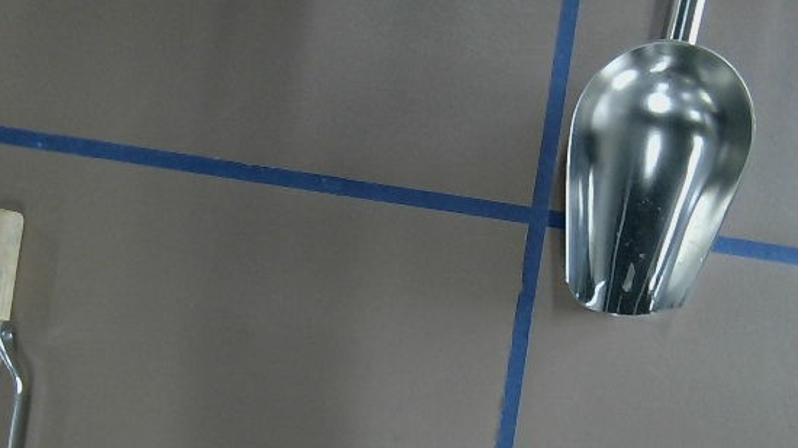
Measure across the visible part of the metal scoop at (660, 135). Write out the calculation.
Physical size ~ 18.8 cm
Edge pixels: (602, 311), (703, 7)
Size in pixels = sqrt((703 - 602)**2 + (311 - 7)**2) = 320 px
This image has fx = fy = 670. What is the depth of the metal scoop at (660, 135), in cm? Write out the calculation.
Distance from the camera = focal length * physical size / size in pixels = 670 * 18.8 / 320 = 39.4 cm
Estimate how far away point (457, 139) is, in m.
0.39
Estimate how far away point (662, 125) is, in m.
0.36
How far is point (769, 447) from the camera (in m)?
0.40
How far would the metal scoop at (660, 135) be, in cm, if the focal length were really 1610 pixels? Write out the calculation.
Distance from the camera = focal length * physical size / size in pixels = 1610 * 18.8 / 320 = 94.6 cm
